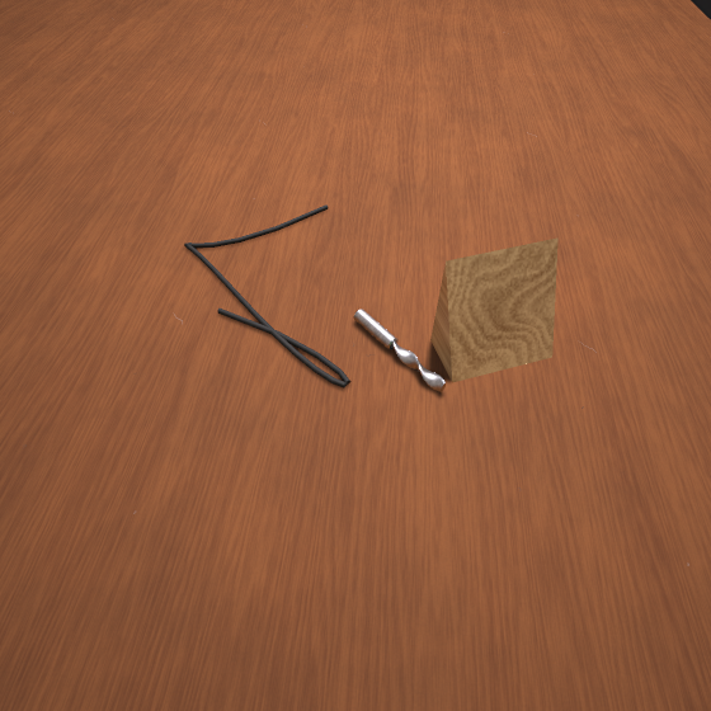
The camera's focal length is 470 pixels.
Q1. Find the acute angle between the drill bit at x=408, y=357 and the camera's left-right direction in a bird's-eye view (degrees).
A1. 50

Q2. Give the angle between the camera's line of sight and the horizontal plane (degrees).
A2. 52

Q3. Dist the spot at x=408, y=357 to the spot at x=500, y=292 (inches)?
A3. 2.4

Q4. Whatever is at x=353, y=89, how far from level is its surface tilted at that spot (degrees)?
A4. 0

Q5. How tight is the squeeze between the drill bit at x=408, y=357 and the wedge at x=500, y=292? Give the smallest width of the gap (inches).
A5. 0.3

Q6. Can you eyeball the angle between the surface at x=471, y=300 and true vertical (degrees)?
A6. 28

